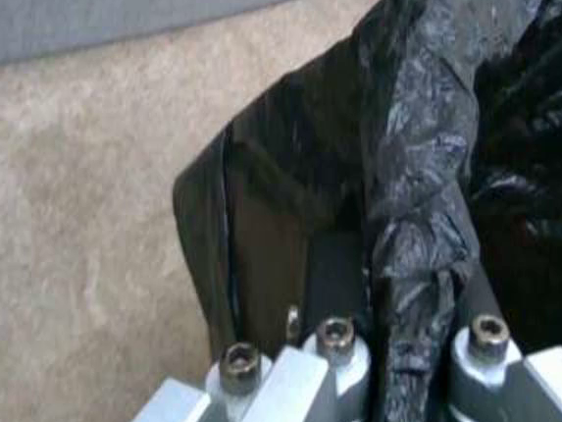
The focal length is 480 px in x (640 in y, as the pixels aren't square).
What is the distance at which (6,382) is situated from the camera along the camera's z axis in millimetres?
326

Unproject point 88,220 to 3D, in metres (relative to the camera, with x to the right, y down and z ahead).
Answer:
(-0.150, 0.006, 0.396)

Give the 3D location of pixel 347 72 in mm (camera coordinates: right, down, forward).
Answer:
(21, -32, 145)

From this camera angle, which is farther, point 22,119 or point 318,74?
point 22,119

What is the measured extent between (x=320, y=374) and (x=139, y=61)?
0.442 meters

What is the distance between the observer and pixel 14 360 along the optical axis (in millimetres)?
333

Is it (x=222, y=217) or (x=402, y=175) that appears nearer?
(x=402, y=175)

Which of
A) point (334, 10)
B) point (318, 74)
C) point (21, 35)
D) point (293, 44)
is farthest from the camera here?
point (334, 10)

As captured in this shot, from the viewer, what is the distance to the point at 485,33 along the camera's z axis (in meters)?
0.129

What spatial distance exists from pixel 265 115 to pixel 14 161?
0.952 feet

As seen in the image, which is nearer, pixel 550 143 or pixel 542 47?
pixel 542 47

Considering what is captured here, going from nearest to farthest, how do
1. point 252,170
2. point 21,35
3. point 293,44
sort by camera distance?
point 252,170 < point 21,35 < point 293,44

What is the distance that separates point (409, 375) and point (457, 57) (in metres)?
0.065

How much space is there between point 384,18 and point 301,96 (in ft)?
0.117

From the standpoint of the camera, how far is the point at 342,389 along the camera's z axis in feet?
0.292

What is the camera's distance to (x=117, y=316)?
376 millimetres

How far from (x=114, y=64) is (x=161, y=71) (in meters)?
0.045

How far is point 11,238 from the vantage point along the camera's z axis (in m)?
0.362

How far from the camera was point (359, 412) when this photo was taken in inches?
3.60

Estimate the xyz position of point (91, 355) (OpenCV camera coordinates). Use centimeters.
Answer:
(-13.4, 7.8, 35.6)

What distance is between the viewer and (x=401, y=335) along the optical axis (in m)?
0.092

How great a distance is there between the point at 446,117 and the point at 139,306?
321 millimetres

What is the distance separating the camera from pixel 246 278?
179 millimetres
